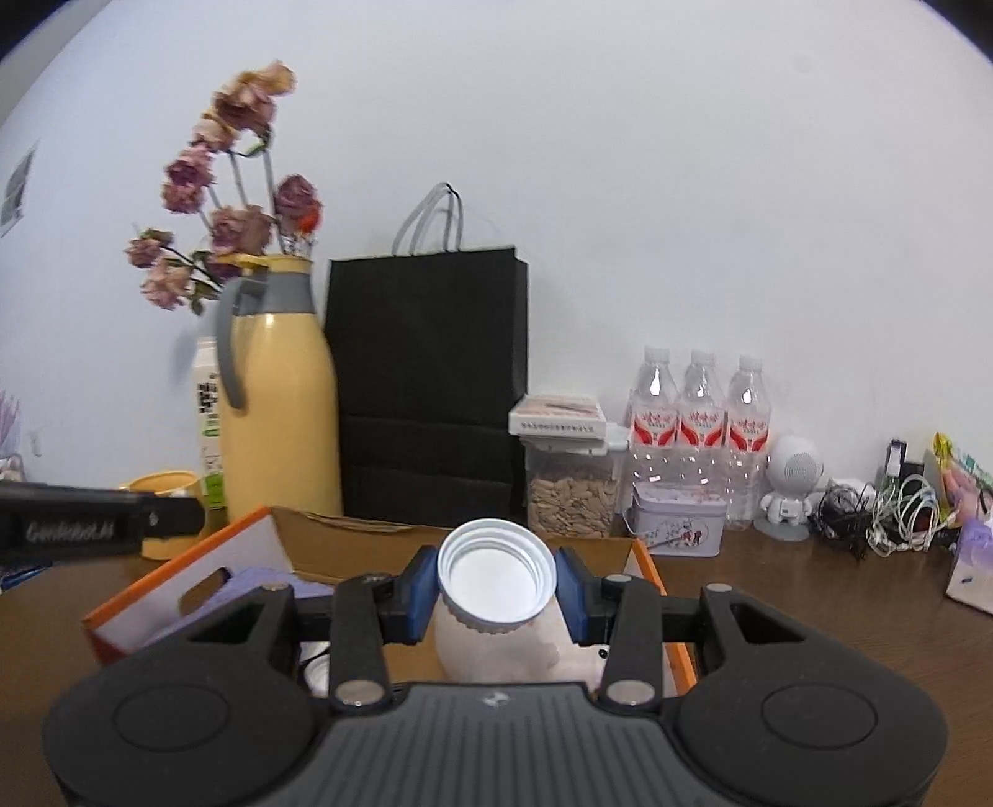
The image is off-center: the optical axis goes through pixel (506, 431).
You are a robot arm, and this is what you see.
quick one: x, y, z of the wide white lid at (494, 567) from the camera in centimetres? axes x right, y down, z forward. (-0.1, 3.3, 12.5)
